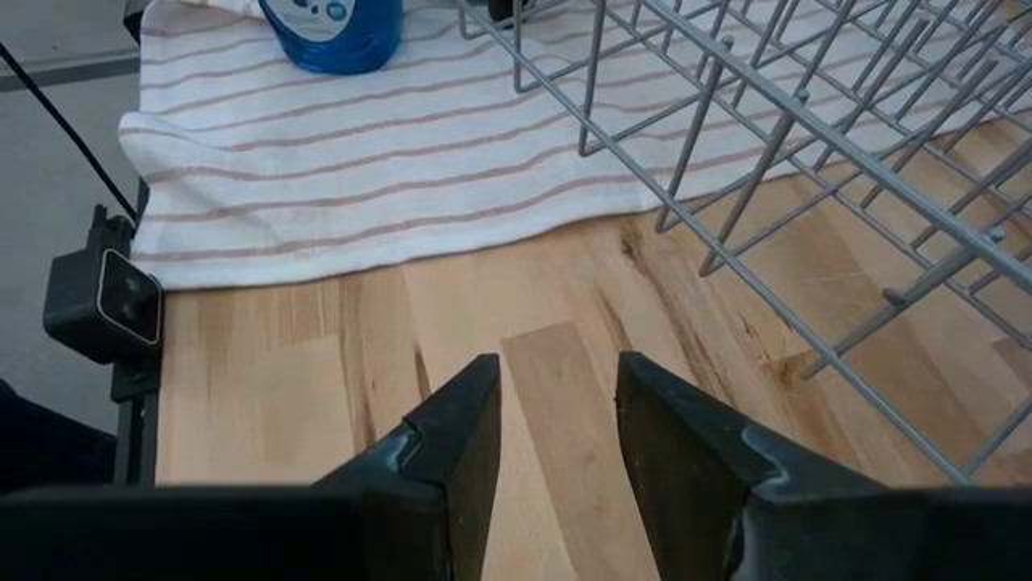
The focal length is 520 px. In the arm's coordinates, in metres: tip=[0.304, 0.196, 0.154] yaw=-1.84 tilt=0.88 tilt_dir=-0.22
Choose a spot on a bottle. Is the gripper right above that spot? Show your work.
Bottle: pixel (339, 34)
Where the gripper would land: (558, 492)
Gap right in the picture ≈ -0.146 m
Gap up in the picture ≈ 0.299 m
Picture right, in the arm's axes = (cos(yaw), sin(yaw)) = (cos(-1.84), sin(-1.84)) = (-0.266, -0.964)
Picture up, in the arm's axes = (-sin(yaw), cos(yaw)) = (0.964, -0.266)
Move = gap right × picture right + gap up × picture up = -0.146 × (-0.266, -0.964) + 0.299 × (0.964, -0.266) = (0.327, 0.061) m
New position = tip + move = (0.304, 0.196) + (0.327, 0.061) = (0.631, 0.257) m
Distance to move = √(0.327² + 0.061²) = 0.333 m
Lined up (within 0.02 m)? 0.333 ≥ 0.02, so no
